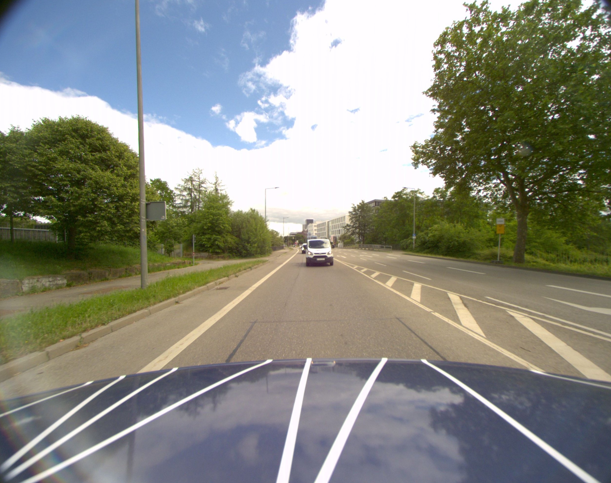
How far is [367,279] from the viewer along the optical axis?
10.2 metres

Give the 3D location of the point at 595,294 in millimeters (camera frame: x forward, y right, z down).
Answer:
(6804, 9143, 1680)

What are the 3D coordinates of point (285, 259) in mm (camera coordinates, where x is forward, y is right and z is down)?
(25261, -2308, 2084)

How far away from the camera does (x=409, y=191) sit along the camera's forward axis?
40.5 m

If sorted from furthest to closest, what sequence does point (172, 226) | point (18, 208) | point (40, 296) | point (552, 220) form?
1. point (172, 226)
2. point (552, 220)
3. point (18, 208)
4. point (40, 296)

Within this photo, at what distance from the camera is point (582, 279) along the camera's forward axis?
928 centimetres

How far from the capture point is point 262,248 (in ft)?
106

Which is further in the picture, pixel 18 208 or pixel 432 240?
pixel 432 240

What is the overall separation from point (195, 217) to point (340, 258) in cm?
2328

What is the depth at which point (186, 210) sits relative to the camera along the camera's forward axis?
121 ft

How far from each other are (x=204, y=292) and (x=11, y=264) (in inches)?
384

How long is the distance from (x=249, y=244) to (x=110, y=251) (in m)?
15.2

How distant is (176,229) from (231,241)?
9468 millimetres

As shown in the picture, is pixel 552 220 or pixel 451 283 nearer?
pixel 451 283

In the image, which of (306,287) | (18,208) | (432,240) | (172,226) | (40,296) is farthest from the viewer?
(432,240)

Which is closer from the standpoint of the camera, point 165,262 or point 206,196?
point 165,262

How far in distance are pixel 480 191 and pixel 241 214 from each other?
92.7 ft

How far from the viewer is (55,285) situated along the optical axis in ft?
33.8

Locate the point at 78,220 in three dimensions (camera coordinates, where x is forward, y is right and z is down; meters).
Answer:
(10.60, -10.52, -0.97)

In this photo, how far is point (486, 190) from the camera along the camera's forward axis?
18716 mm

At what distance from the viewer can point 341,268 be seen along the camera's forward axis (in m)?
14.9

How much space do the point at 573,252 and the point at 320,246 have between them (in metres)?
50.1

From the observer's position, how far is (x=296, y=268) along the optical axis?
15.6 m
